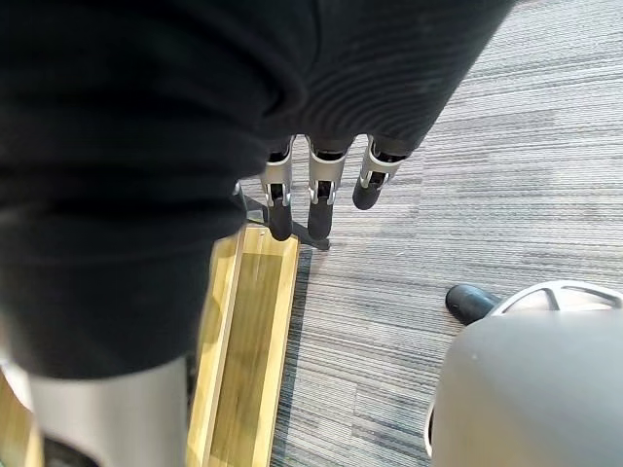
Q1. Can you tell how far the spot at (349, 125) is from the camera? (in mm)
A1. It's roughly 73 millimeters from the lens.

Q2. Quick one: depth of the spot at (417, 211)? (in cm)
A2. Somewhere near 57 centimeters.

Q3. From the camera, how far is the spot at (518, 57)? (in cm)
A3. Depth: 52 centimeters.

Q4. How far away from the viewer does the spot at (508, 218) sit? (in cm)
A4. The camera is 49 centimeters from the spot at (508, 218).

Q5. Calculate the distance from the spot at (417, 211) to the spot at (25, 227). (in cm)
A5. approx 59 centimeters

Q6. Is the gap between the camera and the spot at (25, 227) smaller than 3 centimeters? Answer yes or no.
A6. no

